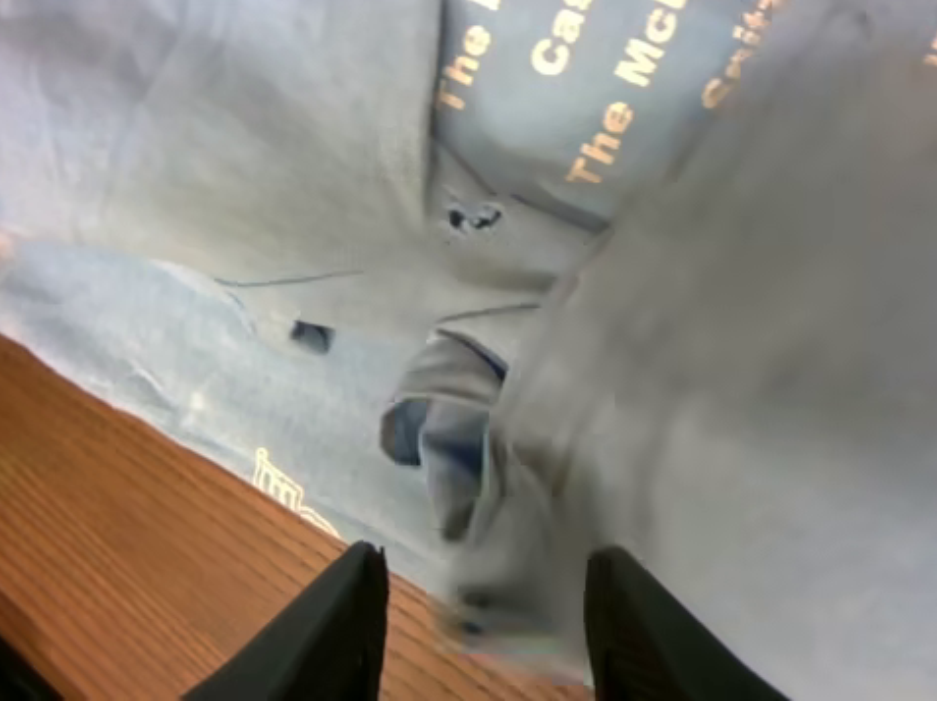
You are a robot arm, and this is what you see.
Q: The pale lettering at pixel <635, 69>: offset from the fingertips, in the hand frame? A rough figure will do. Reply in plain English.
A: It needs 3 cm right, 7 cm up and 8 cm forward.
